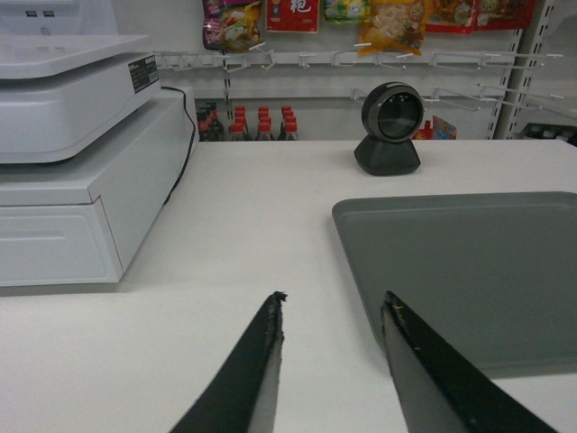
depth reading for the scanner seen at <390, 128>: 57.2 cm
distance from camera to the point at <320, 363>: 27.7 cm
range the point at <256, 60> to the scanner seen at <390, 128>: 69.4 cm
